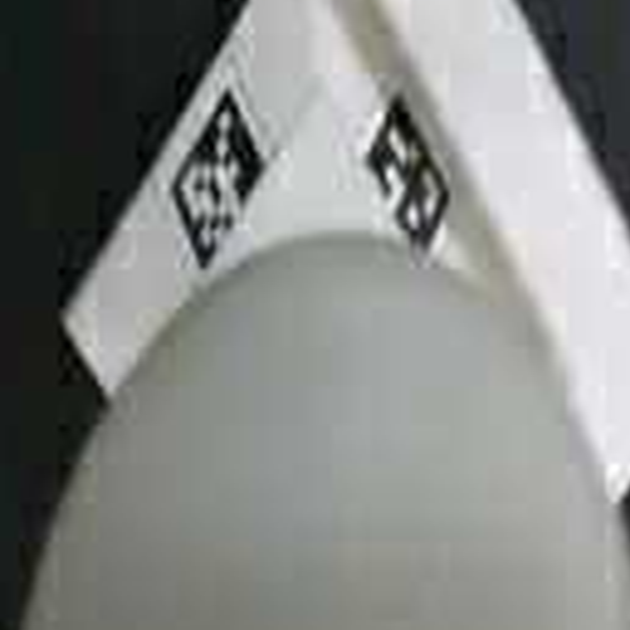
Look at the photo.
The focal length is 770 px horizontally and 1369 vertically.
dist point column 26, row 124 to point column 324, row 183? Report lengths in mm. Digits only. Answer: 95
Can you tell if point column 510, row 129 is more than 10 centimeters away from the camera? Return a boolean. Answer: true
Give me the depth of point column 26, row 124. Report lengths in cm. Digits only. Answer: 19.4
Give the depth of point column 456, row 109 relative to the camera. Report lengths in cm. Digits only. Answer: 16.5
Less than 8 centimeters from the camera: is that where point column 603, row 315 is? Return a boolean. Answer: false
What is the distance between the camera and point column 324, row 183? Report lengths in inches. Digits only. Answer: 5.3
